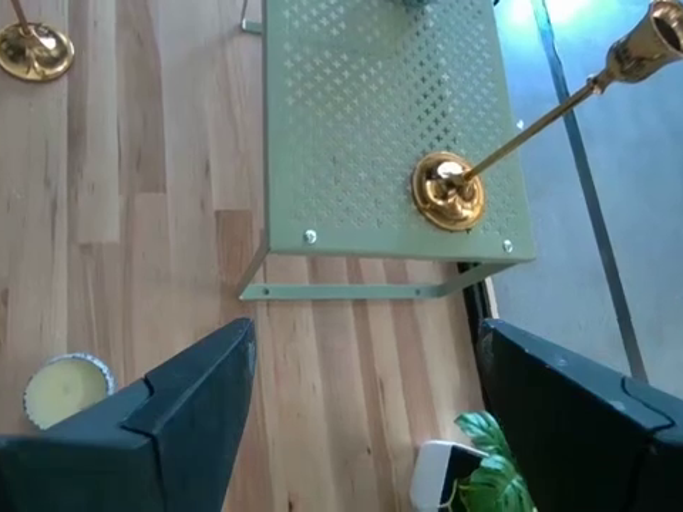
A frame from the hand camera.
- Is the spot at pixel x=481, y=297 nearer the camera than the spot at pixel x=66, y=260, or is it the reverse?
- The spot at pixel x=66, y=260, by the look of it.
- What is the depth value of the spot at pixel x=485, y=130?
- Depth: 16.2 inches.
- Could you tell me how far apart the spot at pixel x=0, y=484 and the spot at pixel x=66, y=260 really are?
- It's about 17.0 inches.
- Please give distance of the spot at pixel x=239, y=164 from the spot at pixel x=315, y=67.
- About 6.2 inches apart.
- Compared with the spot at pixel x=0, y=484, is the spot at pixel x=636, y=370 closer to the camera? Write 1 for yes and 0 for no.
- 0
- Let me know the depth of the spot at pixel x=315, y=67.
- Roughly 14.4 inches.
